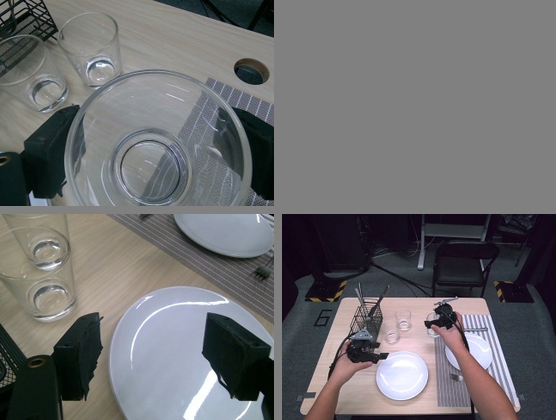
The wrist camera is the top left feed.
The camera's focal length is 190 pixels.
Identify the one closer to the camera: the striped mat at (267,116) or the point at (175,61).
=> the striped mat at (267,116)
The point at (260,107) — depth? Give it in mm.
=> 255 millimeters
From the camera's point of view, is the point at (192,20) or the point at (89,26) farther away?
=> the point at (192,20)
How far apart, point to point, are the striped mat at (267,116) and the point at (250,63)? Give it in mm.
=> 92 millimeters
Let me know the depth of the point at (250,63). Give it in mm.
=> 295 millimeters
If you stretched a string from the point at (175,61) straight to the point at (192,20), how long would it be? Give it in mm.
=> 101 millimeters
Tell me how far into the scene the point at (180,58) sits, measured from the camera. Give it in mm.
=> 301 millimeters
What's the camera's distance to the point at (252,98)? Give it in mm.
=> 262 millimeters
